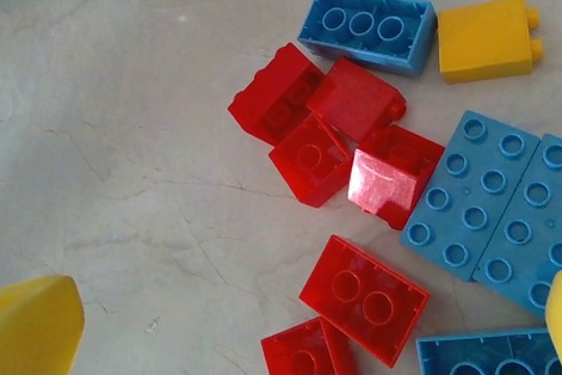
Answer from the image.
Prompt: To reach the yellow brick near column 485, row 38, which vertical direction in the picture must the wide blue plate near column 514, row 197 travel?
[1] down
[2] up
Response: [2]

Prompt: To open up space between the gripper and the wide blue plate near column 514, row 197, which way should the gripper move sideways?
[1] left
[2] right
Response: [1]

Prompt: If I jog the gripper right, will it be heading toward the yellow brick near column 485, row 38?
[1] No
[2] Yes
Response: [2]

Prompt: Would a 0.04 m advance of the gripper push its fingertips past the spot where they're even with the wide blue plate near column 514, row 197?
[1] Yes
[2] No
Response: [2]

